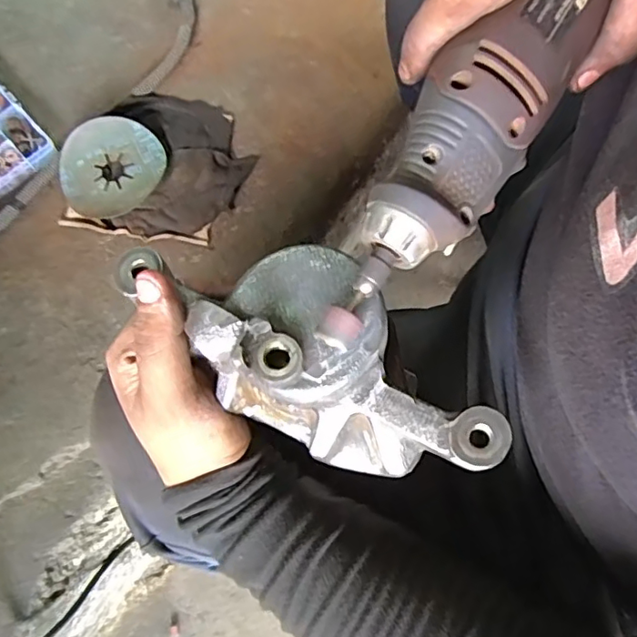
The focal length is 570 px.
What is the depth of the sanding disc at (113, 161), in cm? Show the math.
Endpoints: (58, 167), (167, 167)
Physical size ≈ 11.3 cm
Size in the image = 167 - 58 = 109 px
Depth = focal length · physical size / size in the image = 570 · 11.3 / 109 = 59.1 cm
